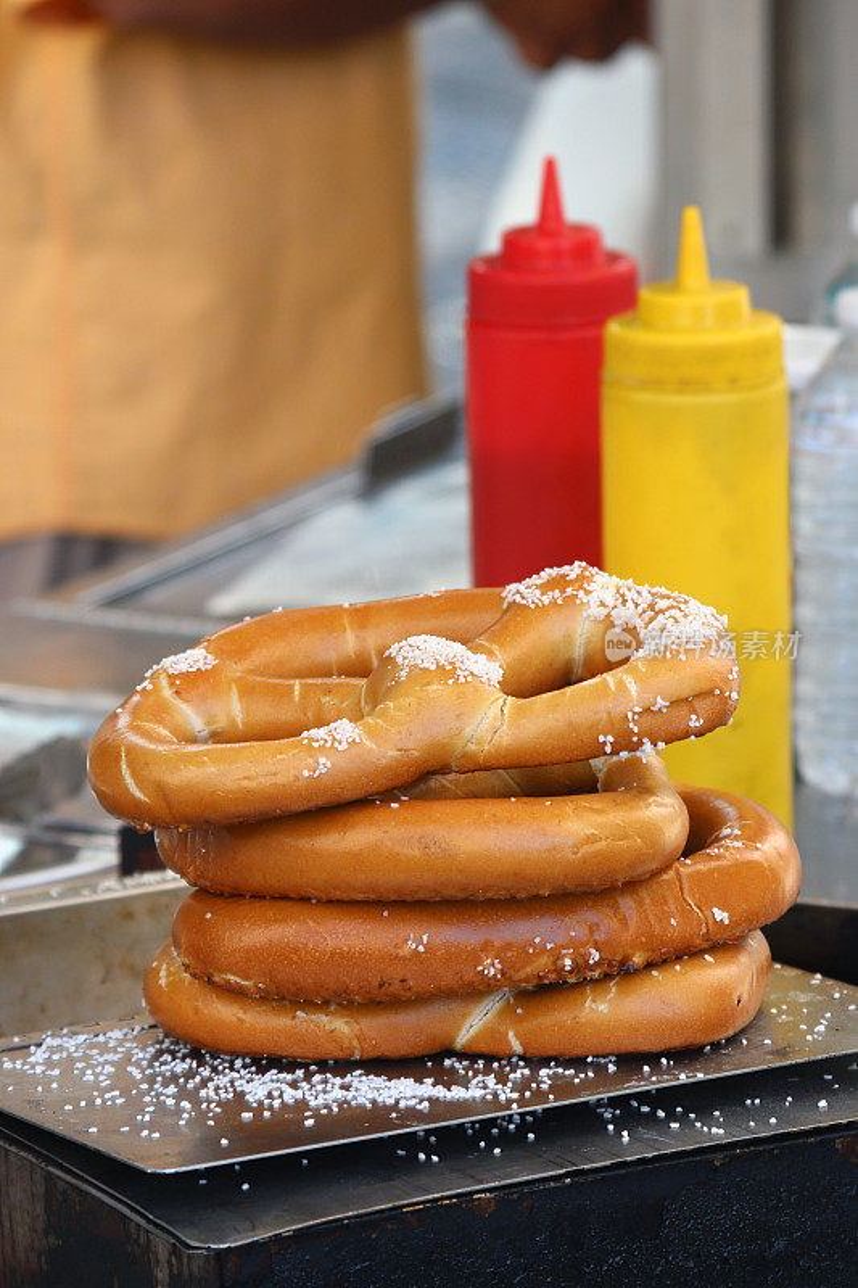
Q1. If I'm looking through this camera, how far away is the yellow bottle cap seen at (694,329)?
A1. Depth: 43.3 in.

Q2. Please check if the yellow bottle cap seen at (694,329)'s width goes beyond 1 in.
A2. Yes

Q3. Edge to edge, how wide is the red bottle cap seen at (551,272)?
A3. 2.6 in wide.

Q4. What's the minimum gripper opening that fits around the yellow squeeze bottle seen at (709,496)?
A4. Somewhere near 2.6 in.

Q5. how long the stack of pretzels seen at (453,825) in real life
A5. I'd say 7.8 in.

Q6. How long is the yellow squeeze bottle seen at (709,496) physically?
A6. 8.3 in, roughly.

